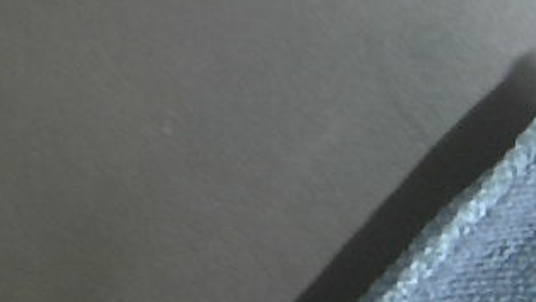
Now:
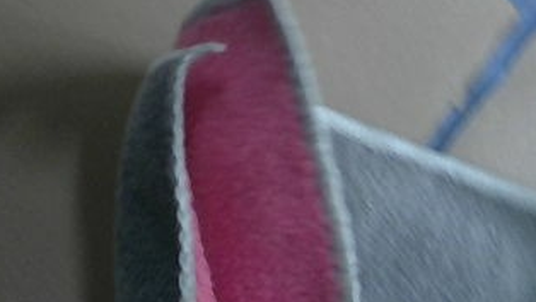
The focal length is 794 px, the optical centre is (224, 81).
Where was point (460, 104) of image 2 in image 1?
out of view
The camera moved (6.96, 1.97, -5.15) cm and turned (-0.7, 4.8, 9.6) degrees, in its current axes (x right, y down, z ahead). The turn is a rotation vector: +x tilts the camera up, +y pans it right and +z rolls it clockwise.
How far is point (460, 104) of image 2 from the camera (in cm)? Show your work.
Match in image 1: out of view, so can't triangulate
Depth ≈ 27.2 cm
